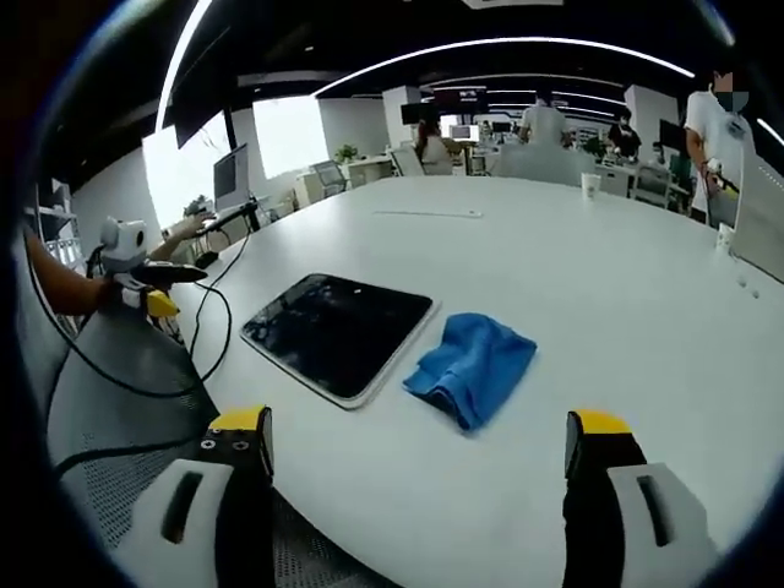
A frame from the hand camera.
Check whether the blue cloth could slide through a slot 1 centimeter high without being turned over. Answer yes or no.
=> no
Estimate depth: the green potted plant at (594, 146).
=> 203.0 centimeters
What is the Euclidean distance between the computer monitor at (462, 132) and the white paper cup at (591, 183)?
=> 240.9 centimeters
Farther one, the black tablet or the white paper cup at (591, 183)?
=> the white paper cup
